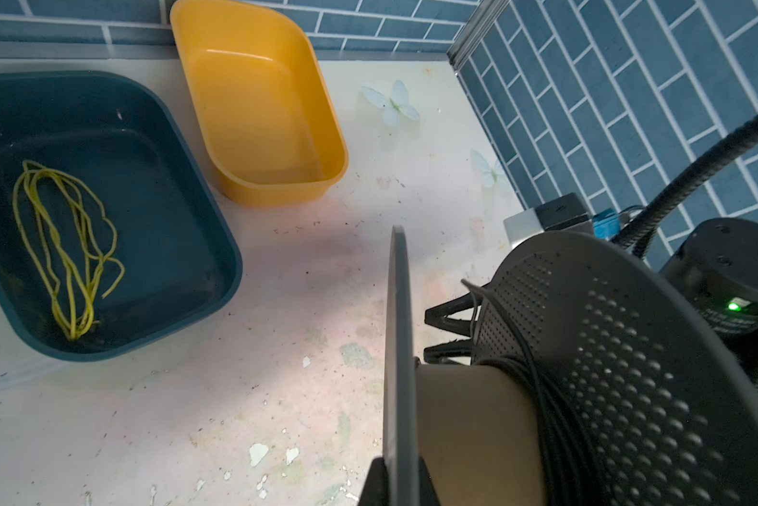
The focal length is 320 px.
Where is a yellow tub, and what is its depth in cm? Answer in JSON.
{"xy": [258, 92], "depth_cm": 45.6}
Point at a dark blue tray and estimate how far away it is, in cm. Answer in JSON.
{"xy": [82, 121], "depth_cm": 33.1}
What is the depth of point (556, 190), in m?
0.693
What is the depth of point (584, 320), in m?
0.107
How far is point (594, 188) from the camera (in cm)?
63.4
